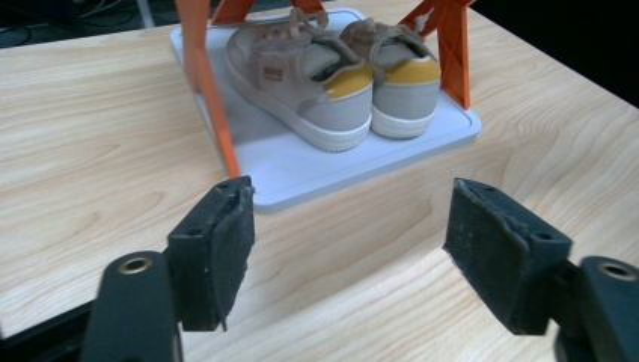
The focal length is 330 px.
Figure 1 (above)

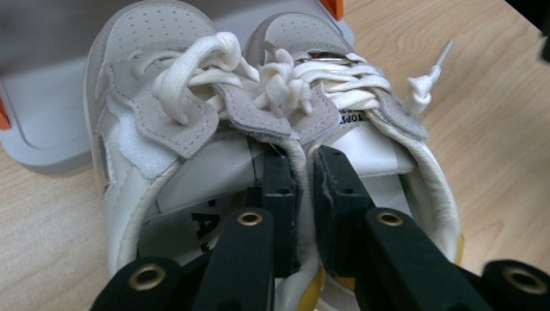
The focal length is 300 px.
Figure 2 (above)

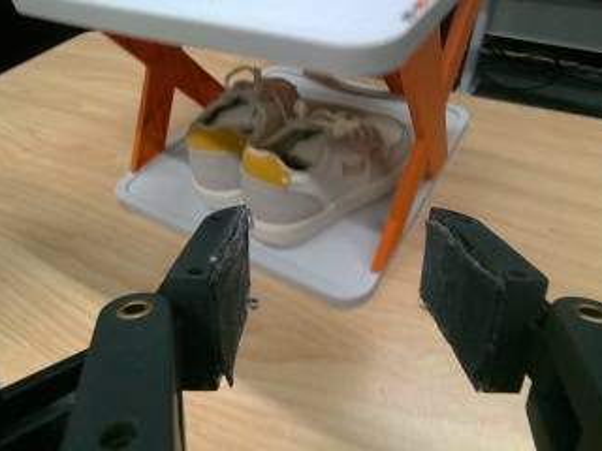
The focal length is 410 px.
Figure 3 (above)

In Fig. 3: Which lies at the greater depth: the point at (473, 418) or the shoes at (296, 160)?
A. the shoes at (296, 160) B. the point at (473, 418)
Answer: A
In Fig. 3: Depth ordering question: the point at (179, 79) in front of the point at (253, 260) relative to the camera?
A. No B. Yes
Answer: A
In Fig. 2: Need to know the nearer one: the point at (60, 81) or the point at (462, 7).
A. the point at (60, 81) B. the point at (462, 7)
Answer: A
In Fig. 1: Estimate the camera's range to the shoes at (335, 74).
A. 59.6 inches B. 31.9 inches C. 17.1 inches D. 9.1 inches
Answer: D
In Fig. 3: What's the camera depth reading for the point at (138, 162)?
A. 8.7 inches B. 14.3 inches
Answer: B
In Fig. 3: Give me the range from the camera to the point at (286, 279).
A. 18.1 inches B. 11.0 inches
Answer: B
